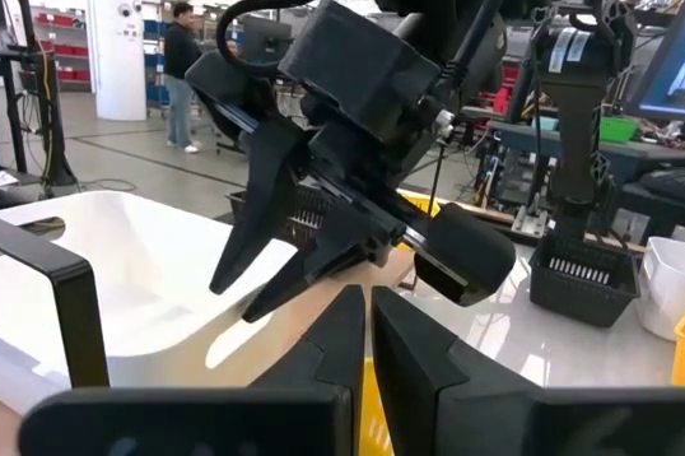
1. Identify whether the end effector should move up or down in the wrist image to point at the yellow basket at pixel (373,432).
down
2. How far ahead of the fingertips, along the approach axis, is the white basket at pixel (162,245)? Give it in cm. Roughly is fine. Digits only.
24
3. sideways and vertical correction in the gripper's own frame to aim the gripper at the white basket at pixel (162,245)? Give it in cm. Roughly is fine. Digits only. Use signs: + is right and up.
(-16, -8)
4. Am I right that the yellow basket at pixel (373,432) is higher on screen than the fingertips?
no
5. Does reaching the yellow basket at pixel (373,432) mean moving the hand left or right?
right
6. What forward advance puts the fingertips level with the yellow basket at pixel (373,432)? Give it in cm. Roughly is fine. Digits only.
11
